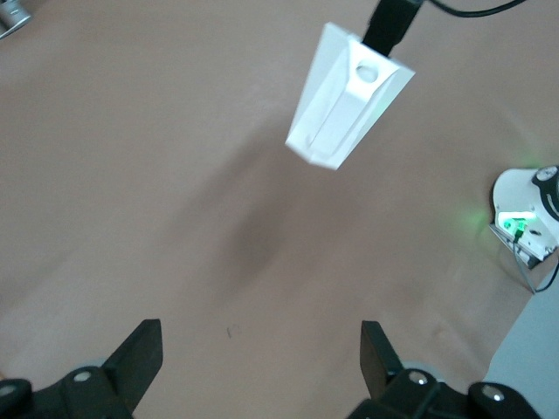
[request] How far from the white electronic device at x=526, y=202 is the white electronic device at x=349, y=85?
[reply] 61.3cm
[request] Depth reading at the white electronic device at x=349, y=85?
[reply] 32.2cm
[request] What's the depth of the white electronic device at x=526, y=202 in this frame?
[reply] 71.8cm
